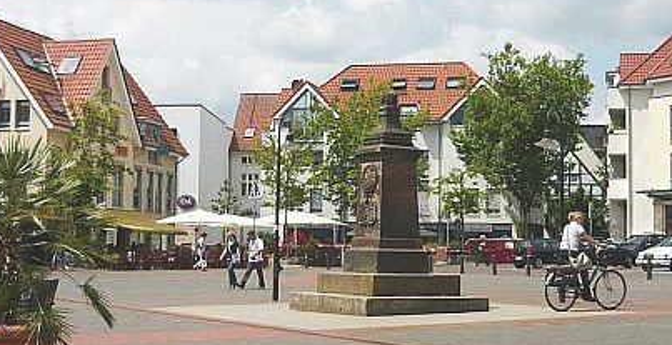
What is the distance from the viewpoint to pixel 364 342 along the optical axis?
16.1m

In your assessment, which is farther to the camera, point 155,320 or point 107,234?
point 155,320

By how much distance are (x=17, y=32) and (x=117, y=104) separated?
6.48 metres

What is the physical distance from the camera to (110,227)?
9.09m

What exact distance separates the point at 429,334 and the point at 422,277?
4.10m

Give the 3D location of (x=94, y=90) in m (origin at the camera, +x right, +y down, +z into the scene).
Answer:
(-12.63, -4.27, 62.41)

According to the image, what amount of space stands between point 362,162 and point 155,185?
52.0 metres

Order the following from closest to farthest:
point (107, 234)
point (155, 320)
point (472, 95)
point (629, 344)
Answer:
point (107, 234) < point (629, 344) < point (155, 320) < point (472, 95)

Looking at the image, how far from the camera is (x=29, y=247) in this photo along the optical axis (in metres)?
8.94

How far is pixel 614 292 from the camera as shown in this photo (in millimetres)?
23383

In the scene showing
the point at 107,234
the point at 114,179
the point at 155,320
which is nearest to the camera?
the point at 107,234

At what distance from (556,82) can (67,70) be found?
2910 cm

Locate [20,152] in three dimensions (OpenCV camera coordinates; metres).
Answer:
(-2.42, -0.15, 9.15)

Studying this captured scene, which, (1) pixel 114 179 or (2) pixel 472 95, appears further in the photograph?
(2) pixel 472 95

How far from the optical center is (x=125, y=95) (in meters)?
67.6

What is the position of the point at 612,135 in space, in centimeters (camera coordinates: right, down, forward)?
(1763, -234, 7745)

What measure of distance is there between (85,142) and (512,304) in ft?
104

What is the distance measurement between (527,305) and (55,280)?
52.3 ft

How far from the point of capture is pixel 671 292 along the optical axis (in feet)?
102

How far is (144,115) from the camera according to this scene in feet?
238

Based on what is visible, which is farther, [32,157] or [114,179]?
[114,179]

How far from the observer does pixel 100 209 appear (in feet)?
30.6

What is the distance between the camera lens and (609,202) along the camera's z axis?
78329mm
